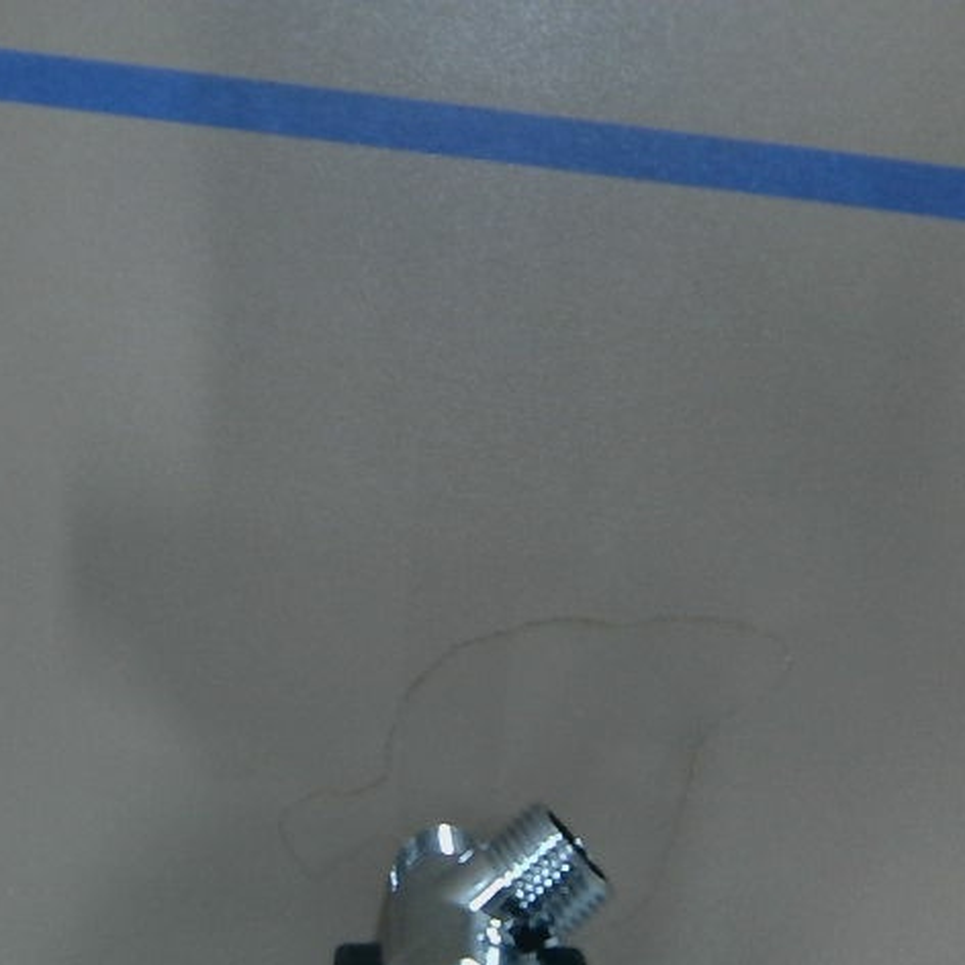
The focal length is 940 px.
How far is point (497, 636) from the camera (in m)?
0.192
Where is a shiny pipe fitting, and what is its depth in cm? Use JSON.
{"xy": [473, 908], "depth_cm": 16.2}
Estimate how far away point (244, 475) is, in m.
0.192
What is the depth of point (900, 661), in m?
0.190
